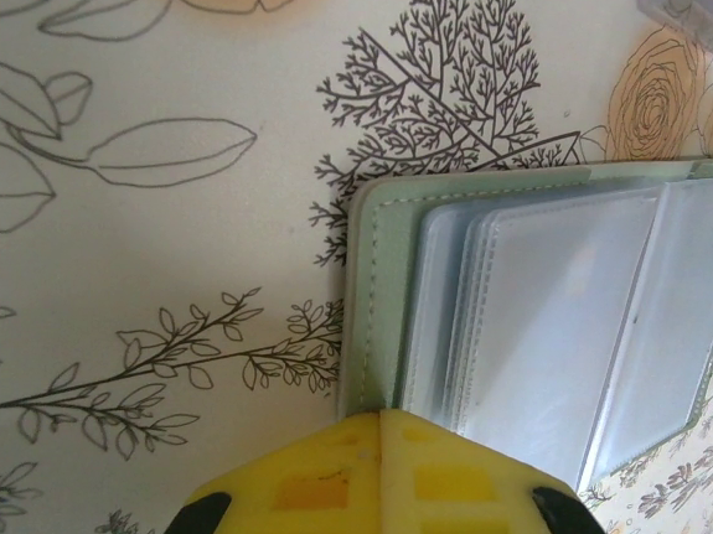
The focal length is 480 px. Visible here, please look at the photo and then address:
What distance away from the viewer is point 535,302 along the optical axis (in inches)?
3.84

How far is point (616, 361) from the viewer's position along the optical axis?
0.424ft

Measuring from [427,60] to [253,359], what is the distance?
0.182 feet

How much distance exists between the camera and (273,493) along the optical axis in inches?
2.64

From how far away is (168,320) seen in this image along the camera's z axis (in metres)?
0.069

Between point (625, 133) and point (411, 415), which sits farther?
point (625, 133)

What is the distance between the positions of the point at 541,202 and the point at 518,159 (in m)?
0.010

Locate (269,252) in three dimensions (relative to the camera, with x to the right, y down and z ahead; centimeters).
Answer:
(-1.3, -0.2, 7.3)

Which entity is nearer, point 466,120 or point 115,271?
point 115,271

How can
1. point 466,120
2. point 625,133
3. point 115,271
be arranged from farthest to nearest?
1. point 625,133
2. point 466,120
3. point 115,271

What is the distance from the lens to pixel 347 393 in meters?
0.088

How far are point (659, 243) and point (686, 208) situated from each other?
1.4 centimetres

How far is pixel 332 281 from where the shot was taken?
0.267 ft

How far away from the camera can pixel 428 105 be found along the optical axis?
7.9 centimetres

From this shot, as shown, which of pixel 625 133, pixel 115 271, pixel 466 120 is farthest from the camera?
pixel 625 133

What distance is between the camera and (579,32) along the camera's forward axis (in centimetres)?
9.1

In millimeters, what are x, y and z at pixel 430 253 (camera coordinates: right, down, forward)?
(13, -2, 83)

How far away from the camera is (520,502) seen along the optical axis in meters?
0.060

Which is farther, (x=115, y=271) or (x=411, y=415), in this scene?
(x=411, y=415)

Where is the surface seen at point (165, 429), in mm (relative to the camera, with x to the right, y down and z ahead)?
(-29, 25, 75)

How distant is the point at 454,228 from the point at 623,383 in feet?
0.294

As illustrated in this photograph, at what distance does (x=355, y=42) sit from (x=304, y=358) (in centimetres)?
5.1

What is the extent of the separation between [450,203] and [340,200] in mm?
21
